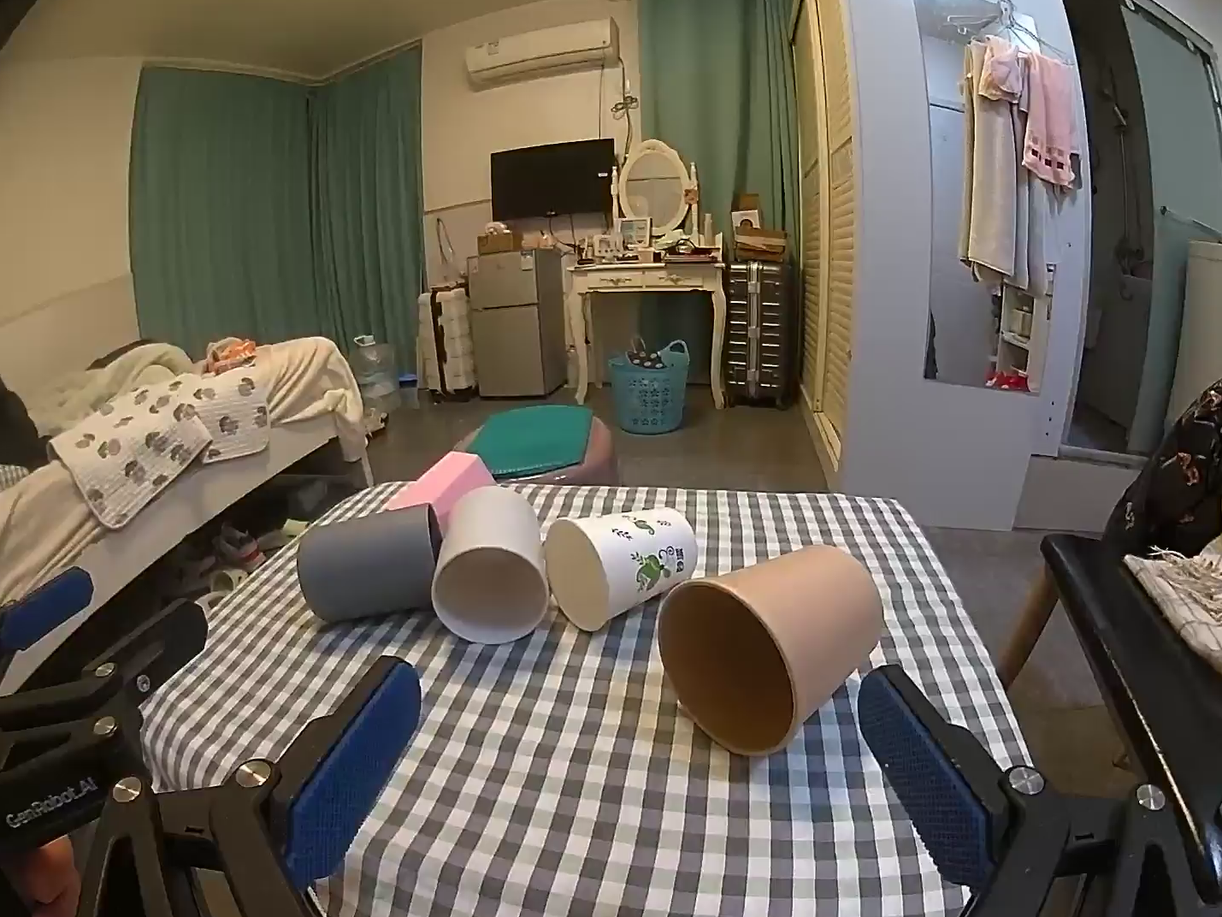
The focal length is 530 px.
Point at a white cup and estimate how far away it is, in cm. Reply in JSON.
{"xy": [606, 563], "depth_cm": 29.4}
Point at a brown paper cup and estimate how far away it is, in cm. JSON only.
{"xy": [763, 675], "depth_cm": 27.5}
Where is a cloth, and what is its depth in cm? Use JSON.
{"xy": [558, 837], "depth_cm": 19.3}
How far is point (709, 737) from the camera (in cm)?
24.4
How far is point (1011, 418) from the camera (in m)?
1.21
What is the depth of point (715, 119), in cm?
219.8
